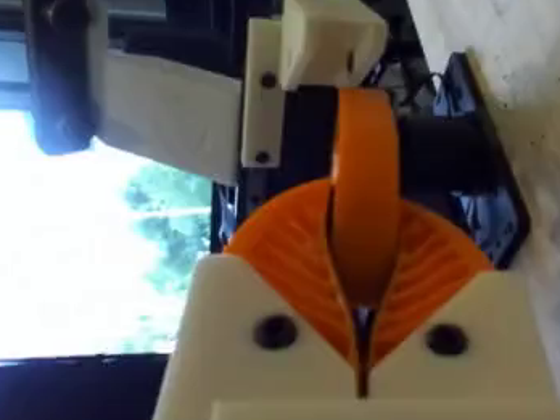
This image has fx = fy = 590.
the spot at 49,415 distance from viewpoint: 1.54 meters
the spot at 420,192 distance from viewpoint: 0.46 meters
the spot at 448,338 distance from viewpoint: 0.14 meters
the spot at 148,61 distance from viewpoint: 0.32 meters
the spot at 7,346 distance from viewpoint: 2.56 meters
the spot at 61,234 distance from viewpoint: 2.92 meters
